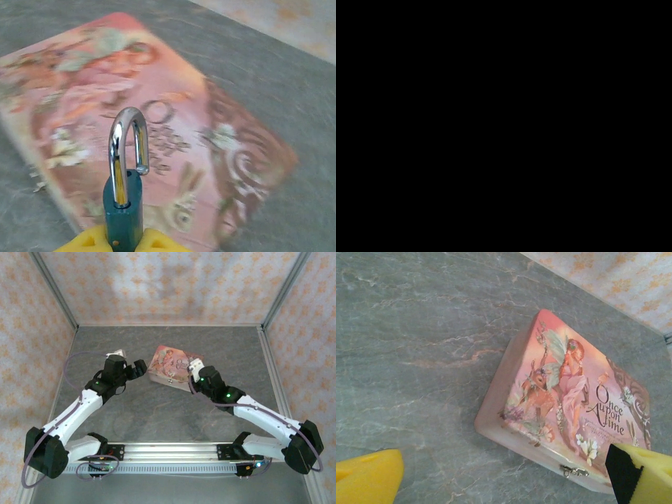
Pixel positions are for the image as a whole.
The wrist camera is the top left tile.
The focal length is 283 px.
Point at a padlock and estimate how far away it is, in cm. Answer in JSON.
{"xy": [124, 214], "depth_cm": 7.8}
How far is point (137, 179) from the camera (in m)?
0.091
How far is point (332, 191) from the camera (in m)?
0.322
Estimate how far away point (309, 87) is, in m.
0.413
